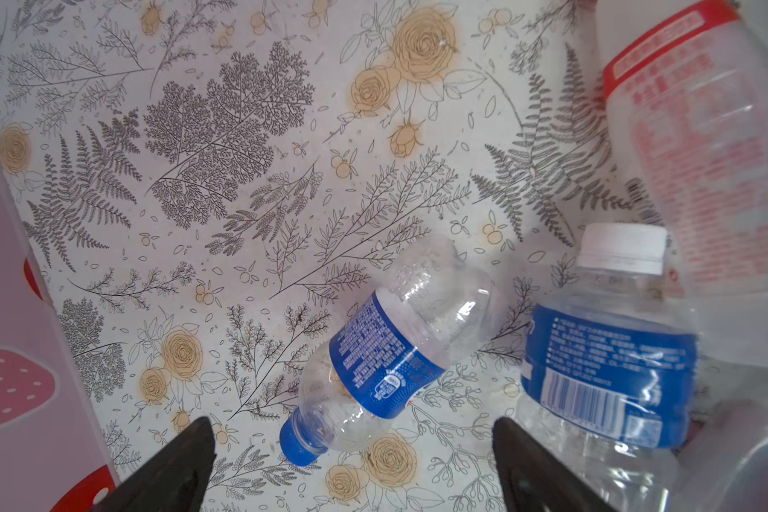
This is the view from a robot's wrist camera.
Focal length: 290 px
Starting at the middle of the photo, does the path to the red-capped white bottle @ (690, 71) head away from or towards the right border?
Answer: towards
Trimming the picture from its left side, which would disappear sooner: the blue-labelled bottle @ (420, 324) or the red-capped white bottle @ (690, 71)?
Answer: the blue-labelled bottle
